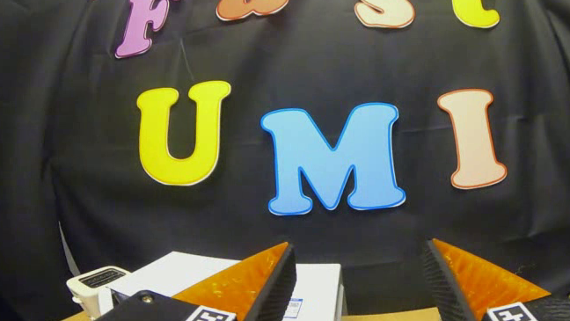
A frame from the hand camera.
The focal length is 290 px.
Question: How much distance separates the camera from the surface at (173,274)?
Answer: 50.9 cm

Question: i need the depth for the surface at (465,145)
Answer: 61.4 cm

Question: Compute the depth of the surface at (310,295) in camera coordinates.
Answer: 42.9 cm

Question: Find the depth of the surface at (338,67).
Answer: 68.3 cm

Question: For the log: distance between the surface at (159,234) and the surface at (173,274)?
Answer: 27.4 cm

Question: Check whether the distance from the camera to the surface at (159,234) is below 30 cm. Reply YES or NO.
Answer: NO

